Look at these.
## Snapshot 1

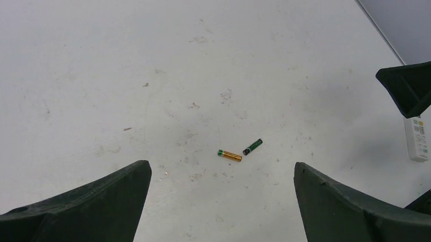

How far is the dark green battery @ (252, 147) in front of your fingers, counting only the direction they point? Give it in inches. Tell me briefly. Roughly 7.5 in ahead of the tips.
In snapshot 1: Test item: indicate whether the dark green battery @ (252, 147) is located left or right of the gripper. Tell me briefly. Looks like right.
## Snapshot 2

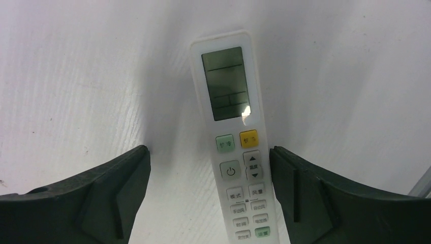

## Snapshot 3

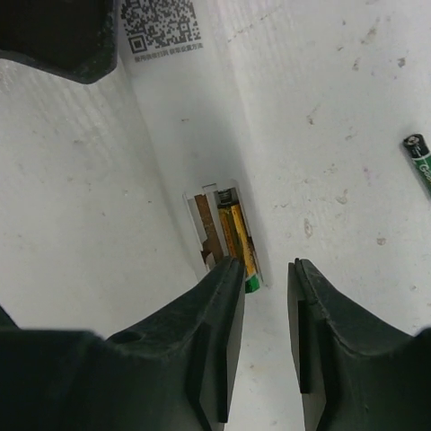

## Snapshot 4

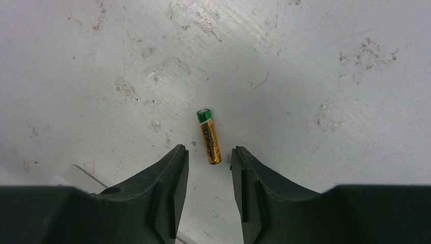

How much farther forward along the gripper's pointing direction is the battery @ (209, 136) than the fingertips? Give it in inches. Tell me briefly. Close to 0.6 in.
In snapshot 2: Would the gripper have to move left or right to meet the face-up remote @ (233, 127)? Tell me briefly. Should be right.
